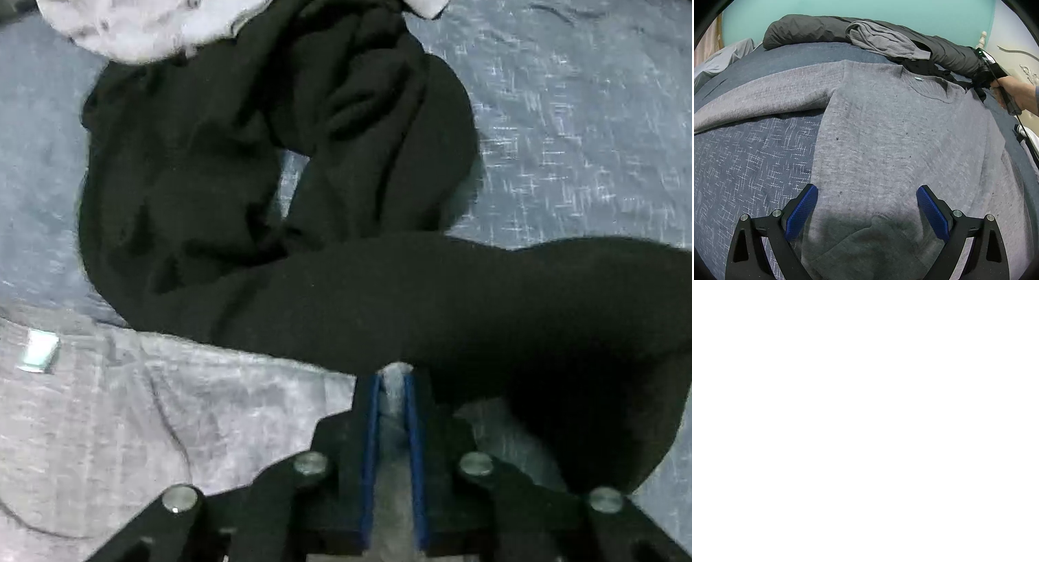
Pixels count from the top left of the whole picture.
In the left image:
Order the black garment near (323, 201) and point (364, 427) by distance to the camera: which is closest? Point (364, 427) is closer.
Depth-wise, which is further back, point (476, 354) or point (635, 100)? Probably point (635, 100).
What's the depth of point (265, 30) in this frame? Somewhere near 211mm.
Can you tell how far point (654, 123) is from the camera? Depth: 230mm.
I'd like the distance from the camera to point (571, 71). About 257mm from the camera.
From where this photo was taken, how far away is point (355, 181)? Depth: 178mm.
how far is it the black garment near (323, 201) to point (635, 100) Approximately 255mm.
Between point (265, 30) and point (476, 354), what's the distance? roughly 207mm
